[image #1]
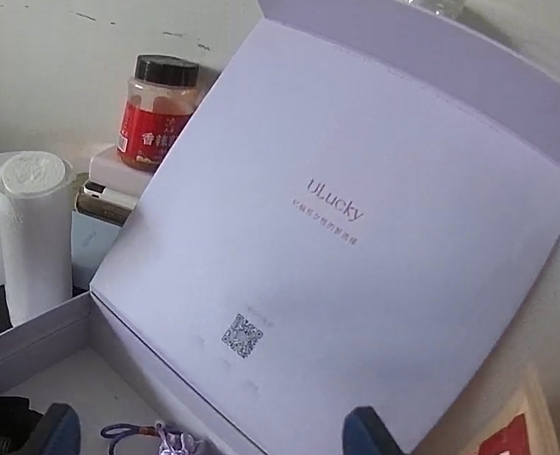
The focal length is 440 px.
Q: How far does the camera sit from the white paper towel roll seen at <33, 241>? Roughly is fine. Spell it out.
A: Twenty-six centimetres
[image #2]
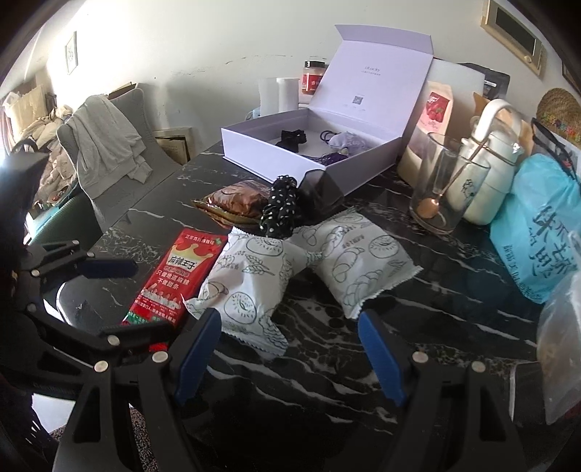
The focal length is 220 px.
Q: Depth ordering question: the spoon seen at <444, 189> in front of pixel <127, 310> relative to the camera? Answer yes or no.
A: No
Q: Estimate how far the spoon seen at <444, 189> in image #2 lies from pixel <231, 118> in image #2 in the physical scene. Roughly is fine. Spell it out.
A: Eighty-one centimetres
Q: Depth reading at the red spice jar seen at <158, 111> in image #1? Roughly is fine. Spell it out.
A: Thirty-nine centimetres
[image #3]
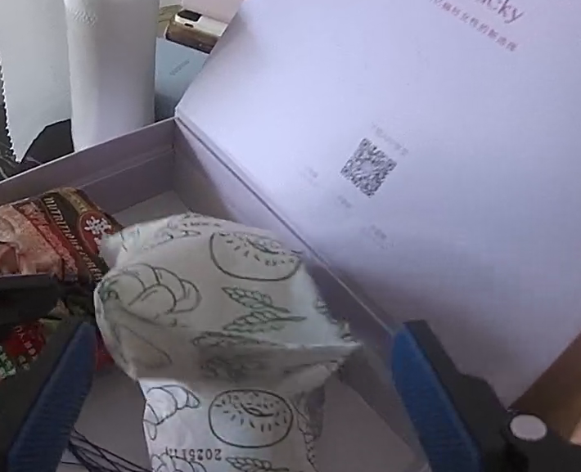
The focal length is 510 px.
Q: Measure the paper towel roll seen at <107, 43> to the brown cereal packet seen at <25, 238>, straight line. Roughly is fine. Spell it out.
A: Twelve centimetres
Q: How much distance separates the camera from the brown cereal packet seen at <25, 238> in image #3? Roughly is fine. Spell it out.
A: Nineteen centimetres
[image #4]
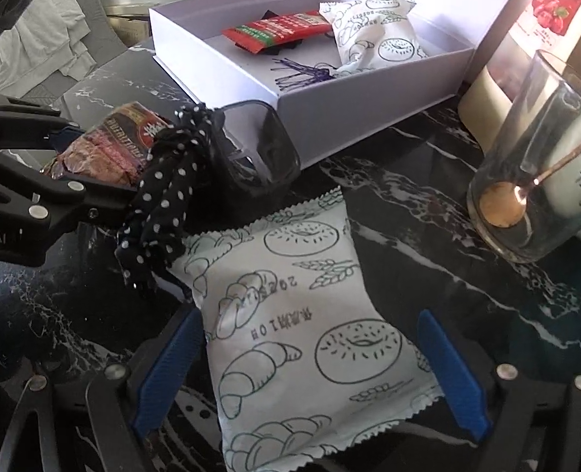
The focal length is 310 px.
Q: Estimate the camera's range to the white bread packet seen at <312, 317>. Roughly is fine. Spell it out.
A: Nine centimetres
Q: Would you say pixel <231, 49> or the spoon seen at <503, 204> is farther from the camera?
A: Pixel <231, 49>
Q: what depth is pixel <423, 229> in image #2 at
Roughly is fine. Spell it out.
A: Twenty-five centimetres
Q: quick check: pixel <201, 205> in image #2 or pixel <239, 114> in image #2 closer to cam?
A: Pixel <201, 205> in image #2
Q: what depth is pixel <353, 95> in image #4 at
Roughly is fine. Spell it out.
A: Sixteen centimetres
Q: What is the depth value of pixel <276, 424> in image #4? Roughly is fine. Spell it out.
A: Eight centimetres
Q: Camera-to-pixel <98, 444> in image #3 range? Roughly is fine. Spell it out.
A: Twenty centimetres
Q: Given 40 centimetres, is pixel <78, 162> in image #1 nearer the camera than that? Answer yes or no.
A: No
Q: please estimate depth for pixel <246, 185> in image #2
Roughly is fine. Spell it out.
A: Twenty-three centimetres
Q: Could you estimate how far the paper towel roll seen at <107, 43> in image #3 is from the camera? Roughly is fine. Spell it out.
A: Twenty-four centimetres
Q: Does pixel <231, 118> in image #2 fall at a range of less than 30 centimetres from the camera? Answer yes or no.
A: No
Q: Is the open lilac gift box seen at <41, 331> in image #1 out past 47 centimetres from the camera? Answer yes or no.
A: No
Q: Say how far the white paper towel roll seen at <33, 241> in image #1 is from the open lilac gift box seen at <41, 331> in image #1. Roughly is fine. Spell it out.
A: Six centimetres
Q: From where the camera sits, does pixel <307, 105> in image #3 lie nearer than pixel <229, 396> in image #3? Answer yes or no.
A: No
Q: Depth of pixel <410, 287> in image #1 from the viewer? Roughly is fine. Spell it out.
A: Twenty-two centimetres
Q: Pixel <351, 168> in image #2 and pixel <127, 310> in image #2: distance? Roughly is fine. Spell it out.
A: Thirty centimetres
